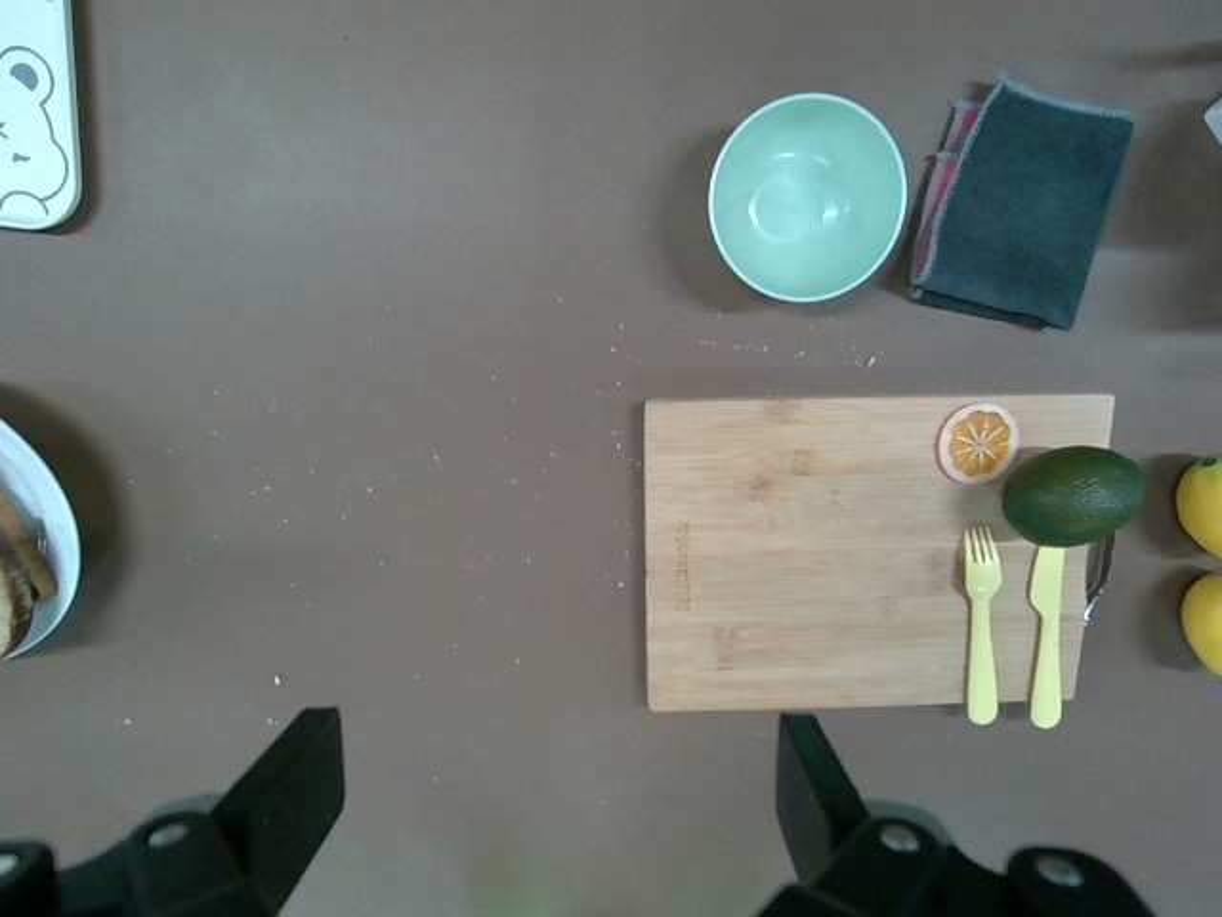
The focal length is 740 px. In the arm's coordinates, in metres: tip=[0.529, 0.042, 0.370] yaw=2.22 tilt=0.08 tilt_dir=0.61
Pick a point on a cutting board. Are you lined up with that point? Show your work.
Cutting board: at (804, 516)
Spot straight below the gripper: (596, 441)
Gap right in the picture ≈ 0.147 m
Gap up in the picture ≈ -0.053 m
Picture right, in the arm's axes = (cos(yaw), sin(yaw)) = (cos(2.22), sin(2.22)) = (-0.605, 0.797)
Picture up, in the arm's axes = (-sin(yaw), cos(yaw)) = (-0.797, -0.605)
Move = gap right * picture right + gap up * picture up = 0.147 * (-0.605, 0.797) + (-0.053) * (-0.797, -0.605) = (-0.047, 0.149) m
New position = tip + move = (0.529, 0.042) + (-0.047, 0.149) = (0.482, 0.191) m
Distance to move = sqrt((-0.047)^2 + 0.149^2) = 0.156 m
Lined up (within 0.02 m)? 0.156 >= 0.02, so no
